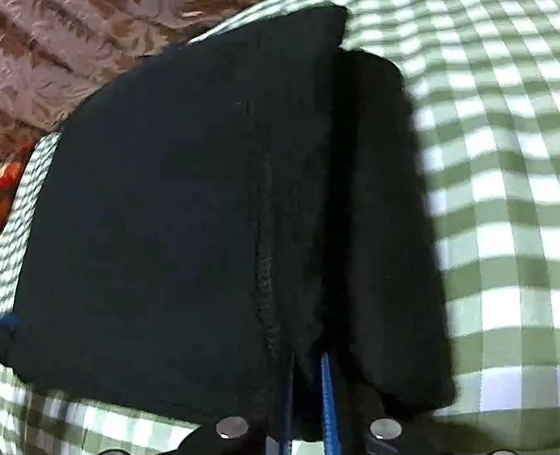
Operator: What is the distance between the camera and point 222,269 in cm? Number only.
Robot: 14.8
Operator: Quick one: depth of point 150,196 in cm? Number only.
Robot: 18.5
Operator: Of the two, point 205,234 and point 545,323, which one is farther back?
Robot: point 205,234
Operator: depth from camera for point 494,80
Measure in cm. Number only.
Robot: 19.2
Operator: Are the camera and point 532,171 separated by more than 20 centimetres? Write 1 for yes and 0 for no.
Robot: 0
Operator: How far is point 222,269 from point 150,196 in cm? Number only.
Robot: 6.5
